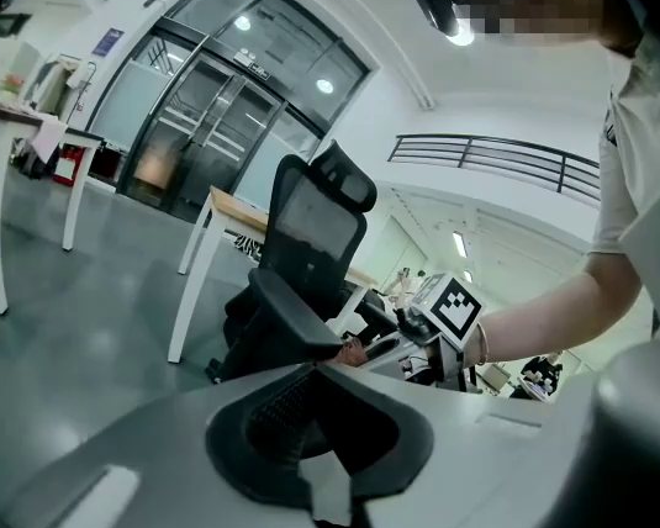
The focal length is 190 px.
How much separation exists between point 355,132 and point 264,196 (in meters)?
2.059

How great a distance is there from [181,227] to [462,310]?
2.903 meters

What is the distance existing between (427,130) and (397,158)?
0.908 meters

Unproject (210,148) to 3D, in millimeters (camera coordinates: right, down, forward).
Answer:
(-1717, -1730, 2191)

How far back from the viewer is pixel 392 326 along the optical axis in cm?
70.1

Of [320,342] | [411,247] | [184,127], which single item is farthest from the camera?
[411,247]

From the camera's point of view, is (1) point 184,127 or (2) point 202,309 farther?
(1) point 184,127

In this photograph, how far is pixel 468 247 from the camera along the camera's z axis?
405.0 cm

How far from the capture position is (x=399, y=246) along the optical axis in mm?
5253

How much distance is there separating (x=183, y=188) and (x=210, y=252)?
263.6 cm

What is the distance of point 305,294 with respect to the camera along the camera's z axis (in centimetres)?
70.5

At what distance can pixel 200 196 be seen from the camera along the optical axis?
2.384 metres

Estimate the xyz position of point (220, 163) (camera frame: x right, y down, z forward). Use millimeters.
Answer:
(-1622, -1545, 2361)

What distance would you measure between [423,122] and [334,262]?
4.489 metres

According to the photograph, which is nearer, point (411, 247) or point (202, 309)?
point (202, 309)

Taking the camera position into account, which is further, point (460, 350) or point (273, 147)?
point (273, 147)

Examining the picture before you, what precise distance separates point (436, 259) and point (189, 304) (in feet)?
24.202

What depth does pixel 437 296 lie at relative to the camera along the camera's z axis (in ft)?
0.622

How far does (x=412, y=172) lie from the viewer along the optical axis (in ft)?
9.703

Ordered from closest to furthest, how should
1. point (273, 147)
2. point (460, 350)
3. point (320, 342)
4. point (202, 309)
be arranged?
point (460, 350)
point (320, 342)
point (202, 309)
point (273, 147)

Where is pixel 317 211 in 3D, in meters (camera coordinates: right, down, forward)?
(-0.043, -0.190, 0.661)

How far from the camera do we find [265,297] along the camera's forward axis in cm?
27.2

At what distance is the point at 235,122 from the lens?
222.5 centimetres
